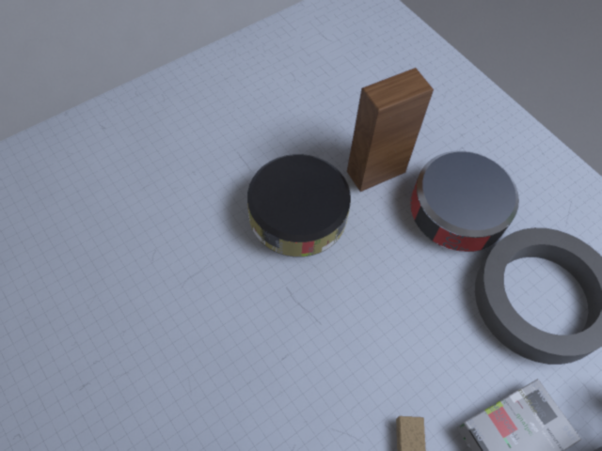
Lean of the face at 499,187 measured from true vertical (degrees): 90 deg
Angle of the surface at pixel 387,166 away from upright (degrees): 0 deg
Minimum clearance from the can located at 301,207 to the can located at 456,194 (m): 0.06m
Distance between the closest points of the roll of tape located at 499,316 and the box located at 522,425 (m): 0.02m
